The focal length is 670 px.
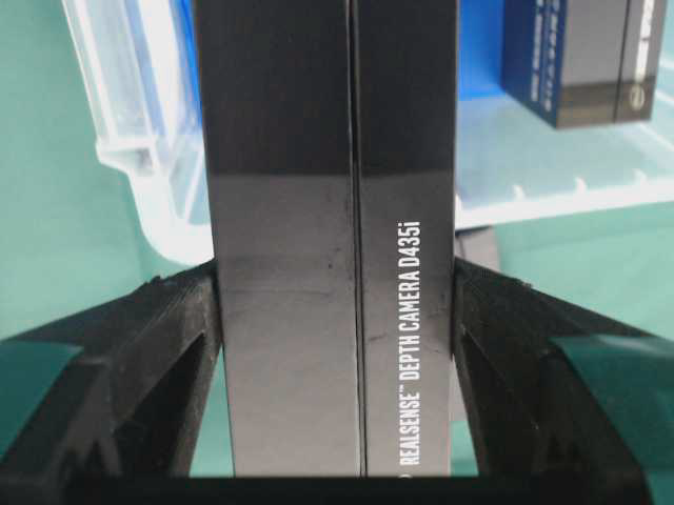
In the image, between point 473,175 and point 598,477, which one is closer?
point 598,477

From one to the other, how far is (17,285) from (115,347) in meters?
0.419

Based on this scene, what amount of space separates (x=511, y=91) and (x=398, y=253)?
29.0 cm

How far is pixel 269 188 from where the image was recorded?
0.146 m

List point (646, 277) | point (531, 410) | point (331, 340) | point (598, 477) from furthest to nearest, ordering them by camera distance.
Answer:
point (646, 277)
point (331, 340)
point (531, 410)
point (598, 477)

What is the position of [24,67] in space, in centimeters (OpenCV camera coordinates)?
(-18.8, -11.2, 41.5)

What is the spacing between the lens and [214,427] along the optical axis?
1.817ft

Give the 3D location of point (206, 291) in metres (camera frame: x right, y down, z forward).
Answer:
(-0.026, 0.010, 0.148)

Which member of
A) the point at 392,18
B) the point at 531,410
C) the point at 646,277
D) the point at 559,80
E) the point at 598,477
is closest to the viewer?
the point at 598,477

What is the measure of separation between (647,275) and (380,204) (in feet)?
1.567

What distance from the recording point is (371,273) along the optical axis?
152 mm

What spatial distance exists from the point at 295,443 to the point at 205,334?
37 millimetres

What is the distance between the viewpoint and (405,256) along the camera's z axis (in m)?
0.151

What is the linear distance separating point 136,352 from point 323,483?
0.046 meters

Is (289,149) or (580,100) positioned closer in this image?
(289,149)

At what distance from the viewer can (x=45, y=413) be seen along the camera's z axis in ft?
0.295

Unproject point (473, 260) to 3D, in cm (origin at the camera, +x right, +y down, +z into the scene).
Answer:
(9.1, 0.8, 41.8)

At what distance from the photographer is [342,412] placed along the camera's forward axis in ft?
0.530

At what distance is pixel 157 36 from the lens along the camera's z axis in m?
0.303

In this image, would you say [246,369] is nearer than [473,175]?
Yes

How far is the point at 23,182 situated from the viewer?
1.462 feet

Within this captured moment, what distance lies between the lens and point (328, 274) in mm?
152
